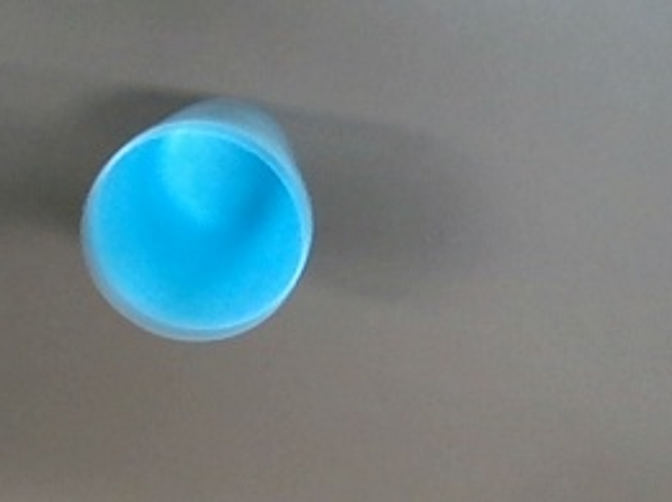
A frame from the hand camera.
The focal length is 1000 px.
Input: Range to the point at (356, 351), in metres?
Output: around 0.442 m
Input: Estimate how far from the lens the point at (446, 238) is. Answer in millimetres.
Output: around 423 mm
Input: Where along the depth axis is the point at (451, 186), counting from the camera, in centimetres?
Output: around 41.4 cm
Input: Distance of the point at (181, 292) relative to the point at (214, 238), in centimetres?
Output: around 4.7 cm
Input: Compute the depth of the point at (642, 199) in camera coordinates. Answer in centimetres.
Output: around 41.6 cm
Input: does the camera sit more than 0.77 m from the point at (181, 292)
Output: no
